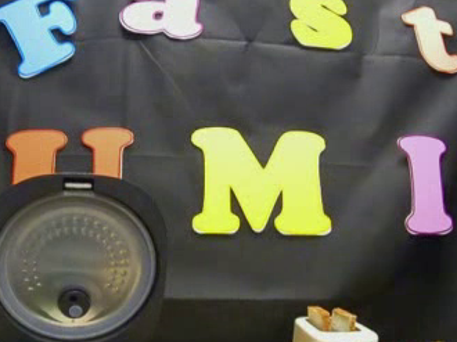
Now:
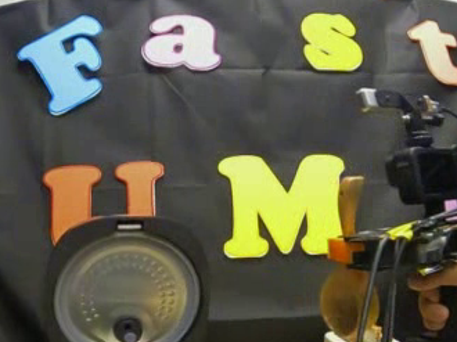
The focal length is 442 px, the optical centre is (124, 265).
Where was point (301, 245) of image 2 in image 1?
[274, 224]
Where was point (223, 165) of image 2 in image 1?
[197, 136]
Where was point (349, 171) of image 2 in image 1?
[330, 150]
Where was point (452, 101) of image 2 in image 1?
[443, 89]
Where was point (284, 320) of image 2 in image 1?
[251, 302]
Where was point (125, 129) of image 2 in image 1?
[96, 94]
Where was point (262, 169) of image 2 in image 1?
[238, 142]
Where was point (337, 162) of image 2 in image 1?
[318, 140]
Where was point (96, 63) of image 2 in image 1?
[71, 26]
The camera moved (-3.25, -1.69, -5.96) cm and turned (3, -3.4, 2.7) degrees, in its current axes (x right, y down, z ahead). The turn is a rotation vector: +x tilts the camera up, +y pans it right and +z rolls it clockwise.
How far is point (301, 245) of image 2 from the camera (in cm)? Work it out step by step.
In image 1: (274, 224)
Lens distortion: too large to triangulate
Depth: about 100.9 cm
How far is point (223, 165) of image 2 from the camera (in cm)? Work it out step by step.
In image 1: (197, 136)
Lens distortion: too large to triangulate
Depth: about 105.5 cm
